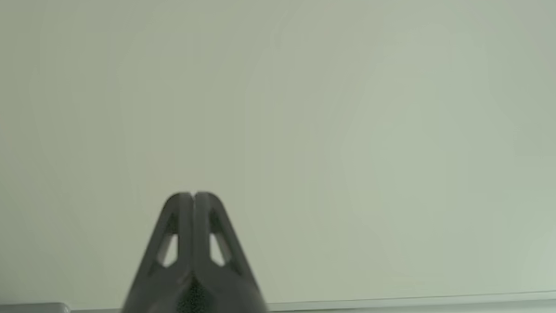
Of pixel 211,159 and pixel 534,253, the camera is farther from pixel 534,253.
The distance between the lens and pixel 81,6 is 0.554 m.
Pixel 521,184 has a depth from the camera of 0.814 m.
